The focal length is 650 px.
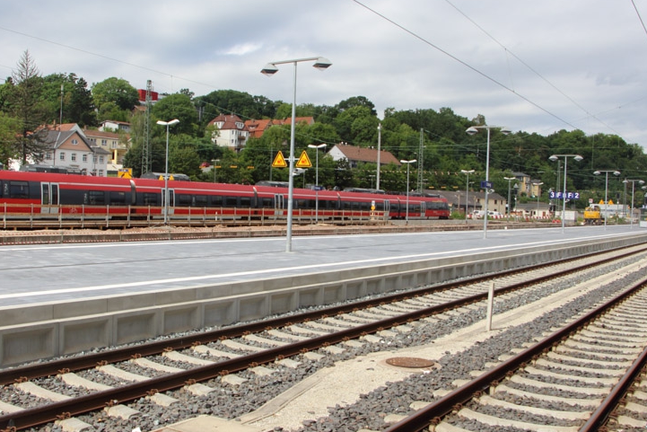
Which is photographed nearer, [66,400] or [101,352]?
[66,400]

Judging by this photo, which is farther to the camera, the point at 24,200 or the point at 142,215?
the point at 142,215

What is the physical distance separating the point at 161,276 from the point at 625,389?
34.8 feet

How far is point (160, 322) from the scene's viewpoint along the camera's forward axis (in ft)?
35.0

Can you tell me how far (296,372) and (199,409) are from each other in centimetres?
198

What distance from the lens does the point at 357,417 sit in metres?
6.81

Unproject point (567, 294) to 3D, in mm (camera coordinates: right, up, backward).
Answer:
(6977, -2235, -18834)

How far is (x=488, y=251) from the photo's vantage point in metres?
27.1

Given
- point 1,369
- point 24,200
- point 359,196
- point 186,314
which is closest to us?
point 1,369

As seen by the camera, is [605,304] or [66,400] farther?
[605,304]

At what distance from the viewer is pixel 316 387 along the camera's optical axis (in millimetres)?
7991

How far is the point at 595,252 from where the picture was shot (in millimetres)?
39048

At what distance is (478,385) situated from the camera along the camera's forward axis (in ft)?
26.0

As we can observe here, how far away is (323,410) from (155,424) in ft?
5.89

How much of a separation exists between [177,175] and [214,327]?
38.0 metres

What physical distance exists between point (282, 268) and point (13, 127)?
6312cm

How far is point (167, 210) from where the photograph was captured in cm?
3858

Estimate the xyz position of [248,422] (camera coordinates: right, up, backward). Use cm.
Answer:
(-77, -210, -662)

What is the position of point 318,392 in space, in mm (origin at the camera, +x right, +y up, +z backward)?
(-65, -2108, -7772)

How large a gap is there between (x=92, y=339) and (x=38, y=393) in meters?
2.40

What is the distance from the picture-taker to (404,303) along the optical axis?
51.3 feet

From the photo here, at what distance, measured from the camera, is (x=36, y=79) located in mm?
77748

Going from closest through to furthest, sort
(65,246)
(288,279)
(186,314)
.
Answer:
(186,314) < (288,279) < (65,246)
